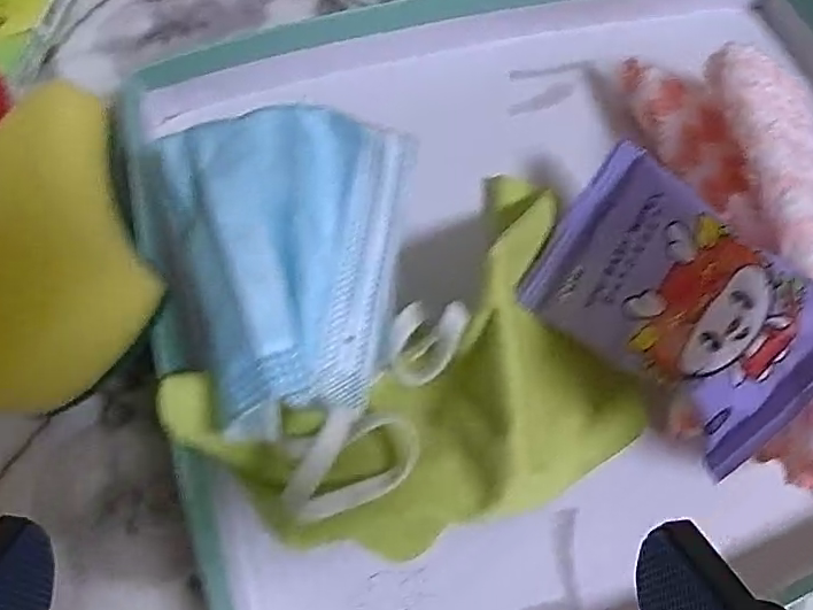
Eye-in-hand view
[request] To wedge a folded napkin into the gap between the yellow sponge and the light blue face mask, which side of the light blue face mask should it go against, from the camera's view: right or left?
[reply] left
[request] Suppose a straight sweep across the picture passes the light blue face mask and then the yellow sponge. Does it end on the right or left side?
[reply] left
